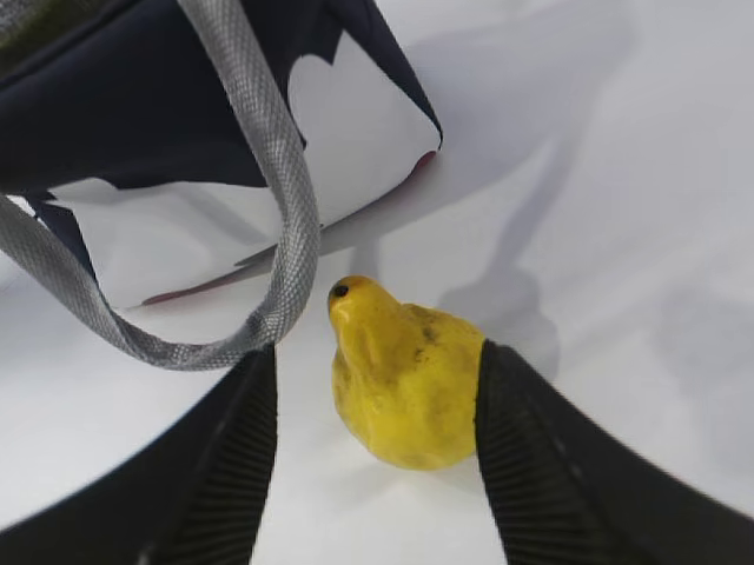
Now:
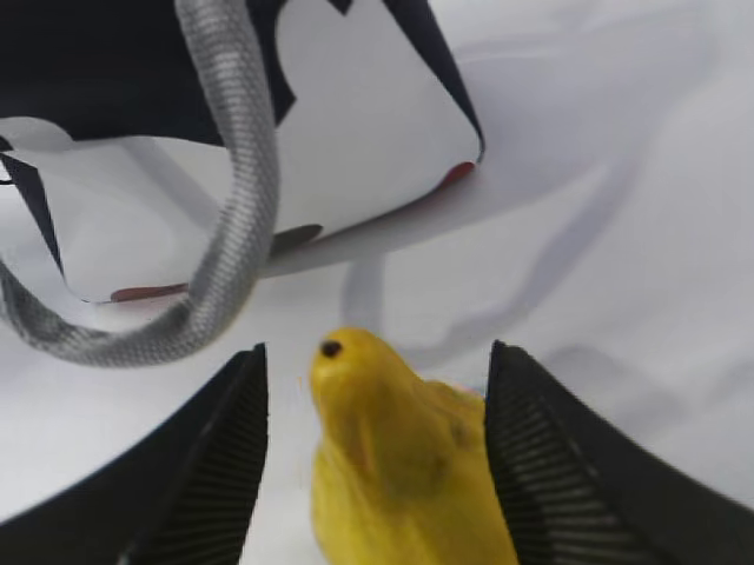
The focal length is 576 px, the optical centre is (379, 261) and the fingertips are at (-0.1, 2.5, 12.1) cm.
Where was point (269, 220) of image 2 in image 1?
[315, 249]
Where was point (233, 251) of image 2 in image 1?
[293, 276]
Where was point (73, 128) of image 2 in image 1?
[119, 181]
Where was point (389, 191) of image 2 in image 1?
[371, 186]
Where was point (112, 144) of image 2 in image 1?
[164, 192]
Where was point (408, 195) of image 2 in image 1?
[386, 187]
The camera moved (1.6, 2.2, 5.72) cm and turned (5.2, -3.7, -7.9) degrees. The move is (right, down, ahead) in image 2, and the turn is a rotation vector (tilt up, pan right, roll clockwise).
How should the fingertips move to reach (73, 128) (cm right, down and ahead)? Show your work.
Same point in image 1: (119, 181)
Lens distortion: small
Corrected for the turn = (119, 181) rotated by (-5.2, 3.7, 7.9) degrees = (174, 204)
Parallax in x = 174 − 73 = 101 px
Pixels from centre = 174 − 379 = -205 px
Depth = (focal length × move right − pixels from centre × move ahead) / parallax = (576 × 1.6 − (-205) × 5.72) / 101 = (921.6 − (-1172.6)) / 101 = 2094.2 / 101 = 20.7 cm
Right of the camera = (x − centre x) × depth / focal length = (73 − 379) × 20.7 / 576 = -11.0 cm
Down from the camera = (y − centre y) × depth / focal length = (128 − 261) × 20.7 / 576 = -4.8 cm
Offset = (right, down, depth) − fingertips = (-11.0, -4.8, 20.7) − (-0.1, 2.5, 12.1) = (-10.9, -7.3, 8.6) cm
Between the fingers? no
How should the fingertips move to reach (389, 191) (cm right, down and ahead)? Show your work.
Same point in image 1: (371, 186)
Lens distortion: small
Corrected for the turn = (371, 186) rotated by (-5.2, 3.7, 7.9) degrees = (415, 241)
Parallax in y = 241 − 191 = 50 px
Pixels from centre = 241 − 261 = -20 px
Depth = (focal length × move down − pixels from centre × move ahead) / parallax = (576 × 2.2 − (-20) × 5.72) / 50 = (1267.2 − (-114.4)) / 50 = 1381.6 / 50 = 27.6 cm
Right of the camera = (x − centre x) × depth / focal length = (389 − 379) × 27.6 / 576 = 0.5 cm
Down from the camera = (y − centre y) × depth / focal length = (191 − 261) × 27.6 / 576 = -3.4 cm
Offset = (right, down, depth) − fingertips = (0.5, -3.4, 27.6) − (-0.1, 2.5, 12.1) = (0.6, -5.9, 15.5) cm
Between the fingers? no
